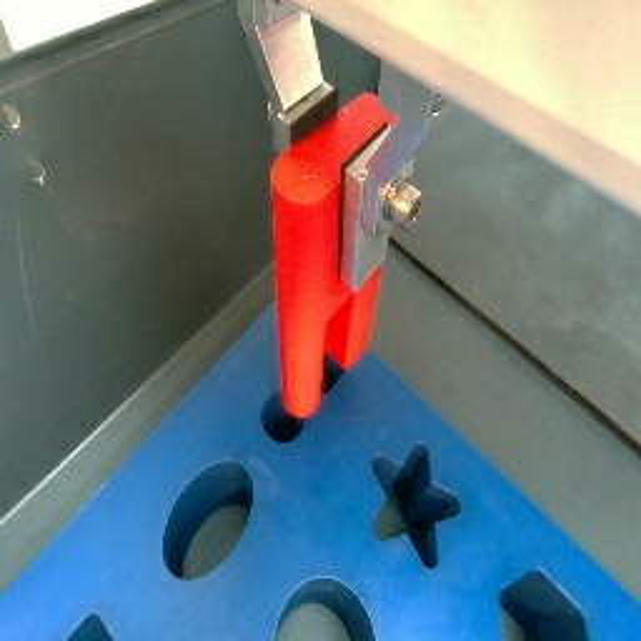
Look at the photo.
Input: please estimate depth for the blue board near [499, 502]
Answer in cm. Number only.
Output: 19.5
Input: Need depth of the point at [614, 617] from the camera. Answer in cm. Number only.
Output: 17.4
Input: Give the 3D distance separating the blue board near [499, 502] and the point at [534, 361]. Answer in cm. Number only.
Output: 13.6
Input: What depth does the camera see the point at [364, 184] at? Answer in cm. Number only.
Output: 11.4
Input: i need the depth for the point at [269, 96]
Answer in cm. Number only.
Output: 12.3
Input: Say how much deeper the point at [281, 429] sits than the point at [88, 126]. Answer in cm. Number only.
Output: 3.6
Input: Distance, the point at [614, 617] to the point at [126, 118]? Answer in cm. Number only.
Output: 29.6
